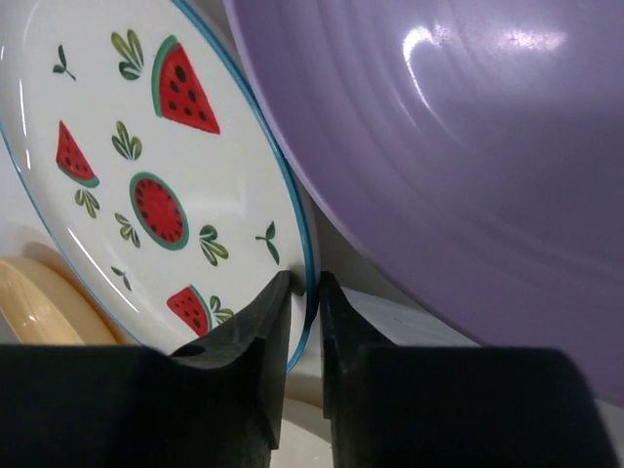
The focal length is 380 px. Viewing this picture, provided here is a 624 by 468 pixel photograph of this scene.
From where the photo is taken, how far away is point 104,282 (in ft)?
0.816

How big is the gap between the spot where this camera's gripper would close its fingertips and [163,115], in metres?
0.085

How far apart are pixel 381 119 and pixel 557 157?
0.045 meters

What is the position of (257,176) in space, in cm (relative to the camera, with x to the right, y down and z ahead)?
(-2.2, -1.9, 13.6)

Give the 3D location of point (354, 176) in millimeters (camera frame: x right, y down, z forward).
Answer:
(9, -15, 105)

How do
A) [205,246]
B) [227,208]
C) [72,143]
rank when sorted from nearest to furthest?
[227,208] < [205,246] < [72,143]

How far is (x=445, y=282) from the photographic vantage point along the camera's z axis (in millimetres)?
101

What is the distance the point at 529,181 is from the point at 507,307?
32mm

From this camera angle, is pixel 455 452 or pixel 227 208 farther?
pixel 227 208

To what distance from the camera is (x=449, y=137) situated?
3.98 inches

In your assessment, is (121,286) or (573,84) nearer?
(573,84)

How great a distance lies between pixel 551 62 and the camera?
83 mm

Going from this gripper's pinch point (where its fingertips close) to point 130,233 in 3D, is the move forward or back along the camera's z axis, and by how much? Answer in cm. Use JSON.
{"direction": "forward", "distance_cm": 5.8}

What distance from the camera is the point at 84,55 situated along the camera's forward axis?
15.9cm

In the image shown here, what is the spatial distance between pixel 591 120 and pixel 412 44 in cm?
4.5

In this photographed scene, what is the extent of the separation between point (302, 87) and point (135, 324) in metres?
0.206

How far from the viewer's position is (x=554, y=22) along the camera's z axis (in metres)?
0.080

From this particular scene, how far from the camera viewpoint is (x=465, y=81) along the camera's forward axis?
0.093 metres

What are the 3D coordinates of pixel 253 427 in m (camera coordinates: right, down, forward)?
(-0.012, 0.036, 0.071)

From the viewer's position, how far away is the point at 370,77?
10.6 cm

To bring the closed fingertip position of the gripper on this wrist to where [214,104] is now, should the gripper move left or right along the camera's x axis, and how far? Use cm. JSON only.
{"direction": "left", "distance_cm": 3.1}

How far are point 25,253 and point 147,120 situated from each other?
283 millimetres

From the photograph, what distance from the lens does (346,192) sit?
4.09 inches

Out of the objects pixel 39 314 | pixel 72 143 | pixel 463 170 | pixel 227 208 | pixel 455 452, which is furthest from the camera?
pixel 39 314

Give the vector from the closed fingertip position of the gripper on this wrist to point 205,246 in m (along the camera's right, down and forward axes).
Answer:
(-0.047, -0.012, 0.025)

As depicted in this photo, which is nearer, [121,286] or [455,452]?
[455,452]

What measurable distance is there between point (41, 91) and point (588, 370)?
0.248 metres
